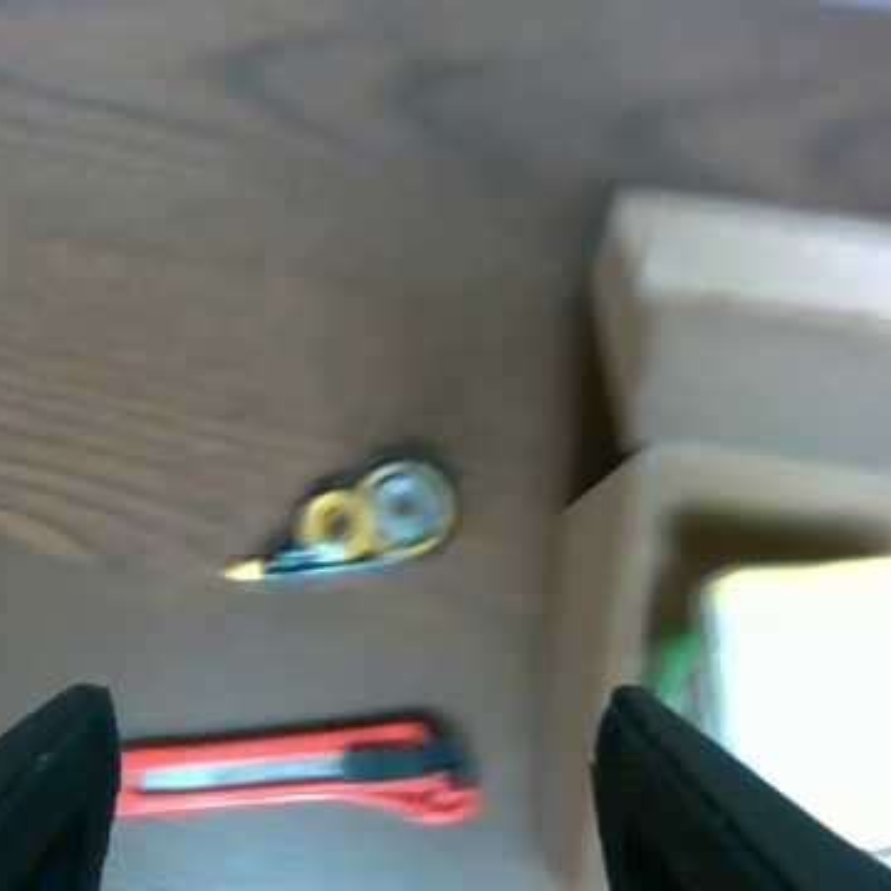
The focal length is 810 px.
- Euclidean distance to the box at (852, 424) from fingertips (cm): 24.5
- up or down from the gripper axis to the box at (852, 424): down
